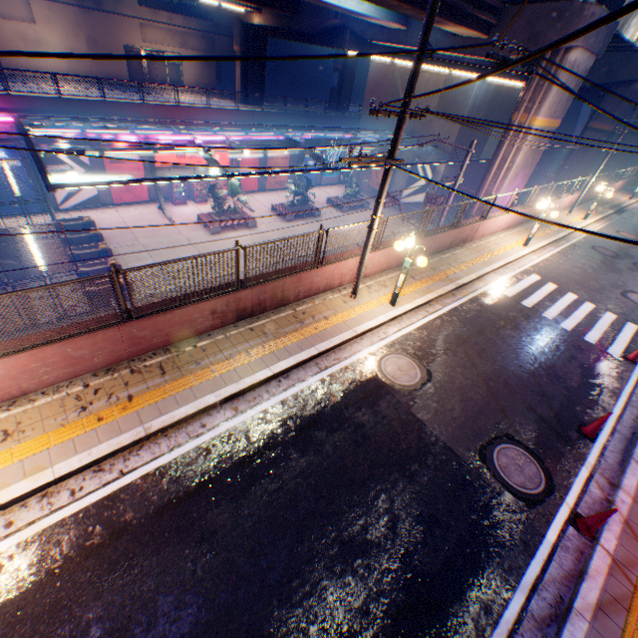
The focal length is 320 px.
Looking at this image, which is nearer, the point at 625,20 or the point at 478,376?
the point at 478,376

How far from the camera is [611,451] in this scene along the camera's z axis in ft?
24.6

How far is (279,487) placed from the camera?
5727 mm

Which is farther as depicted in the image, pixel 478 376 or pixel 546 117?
pixel 546 117

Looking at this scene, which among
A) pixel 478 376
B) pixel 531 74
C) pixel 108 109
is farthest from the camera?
pixel 108 109

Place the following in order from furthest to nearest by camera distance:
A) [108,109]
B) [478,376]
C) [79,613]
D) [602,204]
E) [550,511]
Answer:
[602,204] > [108,109] > [478,376] > [550,511] > [79,613]

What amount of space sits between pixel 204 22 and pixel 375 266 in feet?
152

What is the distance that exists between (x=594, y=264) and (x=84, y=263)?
28.0 m

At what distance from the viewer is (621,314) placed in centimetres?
1277

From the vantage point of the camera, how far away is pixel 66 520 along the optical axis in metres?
4.88

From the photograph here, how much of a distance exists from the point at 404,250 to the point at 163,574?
11056 mm

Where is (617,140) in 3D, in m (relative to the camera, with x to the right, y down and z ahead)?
(17.84, -10.69, 19.06)

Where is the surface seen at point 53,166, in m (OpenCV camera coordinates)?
(-18.13, -10.37, 21.77)

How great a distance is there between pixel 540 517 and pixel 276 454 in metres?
5.16

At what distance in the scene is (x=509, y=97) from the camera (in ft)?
99.8

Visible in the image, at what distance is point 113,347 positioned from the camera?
21.7 feet

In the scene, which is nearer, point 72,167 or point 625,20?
point 625,20

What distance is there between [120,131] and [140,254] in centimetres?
707

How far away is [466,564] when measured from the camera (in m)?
5.26

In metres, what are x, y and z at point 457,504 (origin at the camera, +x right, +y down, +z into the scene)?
(2.59, 3.49, 5.99)

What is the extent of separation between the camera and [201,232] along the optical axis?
24625 mm

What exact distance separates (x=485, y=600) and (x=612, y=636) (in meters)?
1.76

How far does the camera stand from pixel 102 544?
473cm
